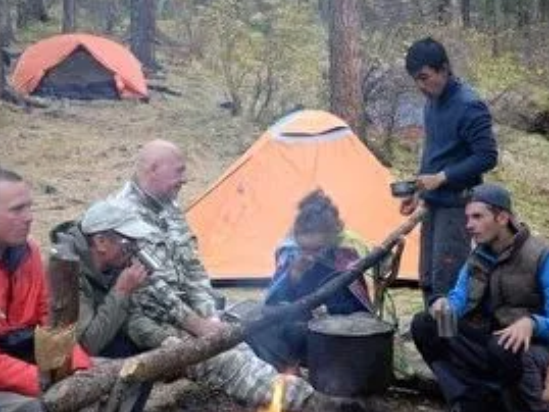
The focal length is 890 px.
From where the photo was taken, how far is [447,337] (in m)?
4.49

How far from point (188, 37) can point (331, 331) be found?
15623mm

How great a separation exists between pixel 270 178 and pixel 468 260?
2.86m

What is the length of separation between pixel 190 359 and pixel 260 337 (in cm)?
153

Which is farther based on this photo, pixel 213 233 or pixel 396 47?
pixel 396 47

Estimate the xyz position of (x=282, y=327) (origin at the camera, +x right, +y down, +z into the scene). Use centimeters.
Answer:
(5, 70, 512)

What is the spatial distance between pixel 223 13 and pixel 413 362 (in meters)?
10.1

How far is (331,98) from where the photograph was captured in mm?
10066

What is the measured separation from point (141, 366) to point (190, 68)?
14.7 meters

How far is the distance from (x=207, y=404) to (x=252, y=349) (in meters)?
0.43

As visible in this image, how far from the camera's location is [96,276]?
434 centimetres

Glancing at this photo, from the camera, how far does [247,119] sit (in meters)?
13.1

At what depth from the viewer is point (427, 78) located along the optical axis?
16.4ft

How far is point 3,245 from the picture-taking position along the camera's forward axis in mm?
3786

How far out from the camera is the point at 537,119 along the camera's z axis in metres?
12.3

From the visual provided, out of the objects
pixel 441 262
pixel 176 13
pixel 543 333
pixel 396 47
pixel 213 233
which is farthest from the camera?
pixel 176 13

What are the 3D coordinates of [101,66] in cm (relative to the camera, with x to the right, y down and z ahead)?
(-276, -222, 1424)

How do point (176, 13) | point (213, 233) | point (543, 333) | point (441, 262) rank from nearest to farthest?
1. point (543, 333)
2. point (441, 262)
3. point (213, 233)
4. point (176, 13)

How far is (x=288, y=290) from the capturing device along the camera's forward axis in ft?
17.5

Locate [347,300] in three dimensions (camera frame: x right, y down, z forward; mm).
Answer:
(430, 557, 5234)

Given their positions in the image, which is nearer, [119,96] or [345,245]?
[345,245]

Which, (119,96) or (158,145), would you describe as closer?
(158,145)

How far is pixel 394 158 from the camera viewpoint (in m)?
10.6
